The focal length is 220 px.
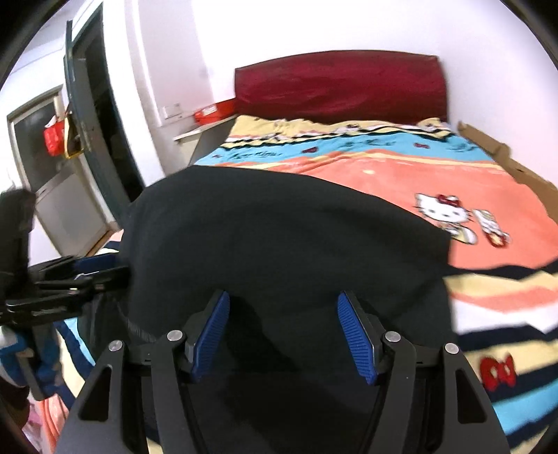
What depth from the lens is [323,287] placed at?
0.127 meters

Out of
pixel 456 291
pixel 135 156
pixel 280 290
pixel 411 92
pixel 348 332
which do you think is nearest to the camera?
pixel 348 332

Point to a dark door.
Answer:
[94, 105]

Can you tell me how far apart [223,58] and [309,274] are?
6.130 feet

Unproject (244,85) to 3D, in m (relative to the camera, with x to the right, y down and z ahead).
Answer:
(-0.281, -1.080, 1.225)

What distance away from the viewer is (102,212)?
175.6 centimetres

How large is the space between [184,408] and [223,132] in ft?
5.195

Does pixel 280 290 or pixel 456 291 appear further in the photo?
pixel 456 291

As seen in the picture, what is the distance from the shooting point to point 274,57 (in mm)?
1140

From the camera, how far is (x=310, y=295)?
0.125m

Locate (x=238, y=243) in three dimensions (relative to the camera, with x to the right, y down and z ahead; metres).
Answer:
(-0.029, 0.004, 0.134)

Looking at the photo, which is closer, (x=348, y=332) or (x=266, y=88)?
(x=348, y=332)

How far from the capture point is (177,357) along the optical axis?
0.203ft

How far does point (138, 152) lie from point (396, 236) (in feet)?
5.007

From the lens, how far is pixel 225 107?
4.238 ft

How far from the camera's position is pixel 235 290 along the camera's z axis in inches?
5.05

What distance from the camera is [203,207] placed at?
5.54 inches

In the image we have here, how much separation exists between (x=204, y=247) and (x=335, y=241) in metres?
0.085
